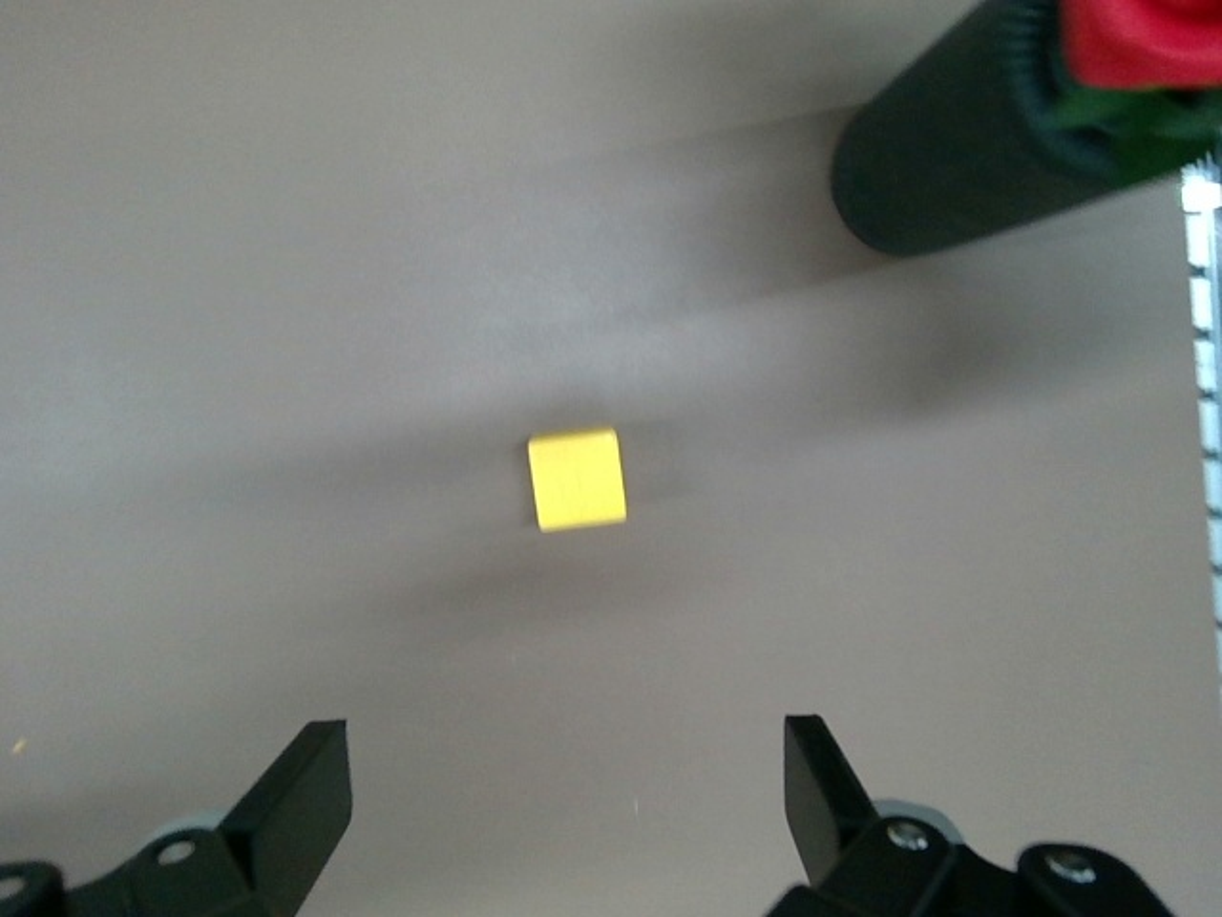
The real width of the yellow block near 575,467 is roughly 2.0 in.
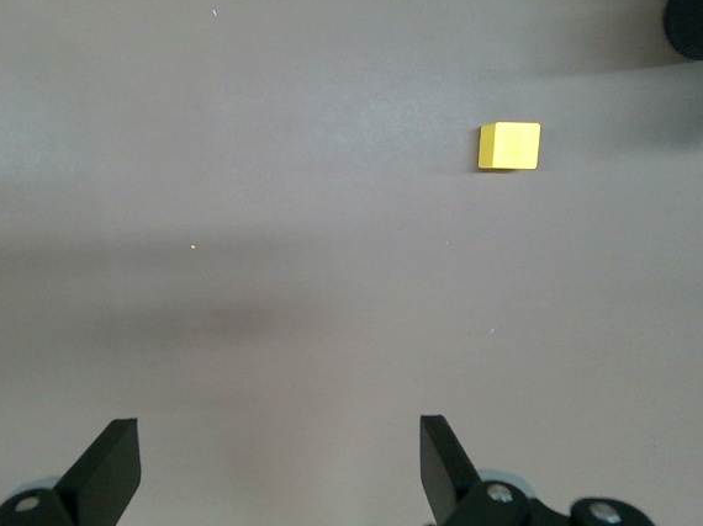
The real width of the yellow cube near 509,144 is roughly 2.4 in.
